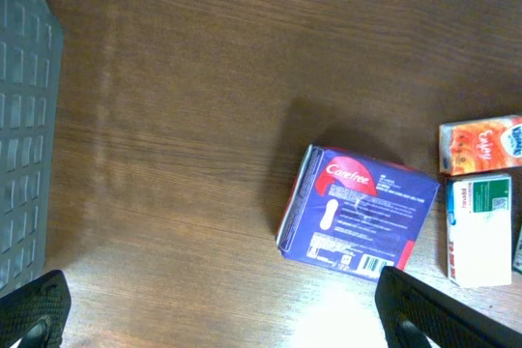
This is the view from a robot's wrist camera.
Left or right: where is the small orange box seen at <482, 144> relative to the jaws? Right.
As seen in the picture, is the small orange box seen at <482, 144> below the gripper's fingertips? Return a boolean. False.
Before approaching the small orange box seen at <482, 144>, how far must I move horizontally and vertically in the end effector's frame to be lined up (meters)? Right by 0.264 m, then down by 0.040 m.
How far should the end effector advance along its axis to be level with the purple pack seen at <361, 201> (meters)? 0.187 m.
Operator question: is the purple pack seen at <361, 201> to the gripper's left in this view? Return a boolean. False
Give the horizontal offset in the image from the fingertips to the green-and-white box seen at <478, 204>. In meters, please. Right by 0.269 m.
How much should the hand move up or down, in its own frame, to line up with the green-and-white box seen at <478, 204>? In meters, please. Down by 0.101 m.
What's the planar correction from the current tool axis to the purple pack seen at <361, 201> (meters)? Right by 0.130 m, then down by 0.083 m.
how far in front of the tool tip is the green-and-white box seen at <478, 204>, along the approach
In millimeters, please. 212 mm.
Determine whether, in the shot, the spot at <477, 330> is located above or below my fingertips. Below.
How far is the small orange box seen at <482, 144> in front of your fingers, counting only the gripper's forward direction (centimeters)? 22.9 cm.
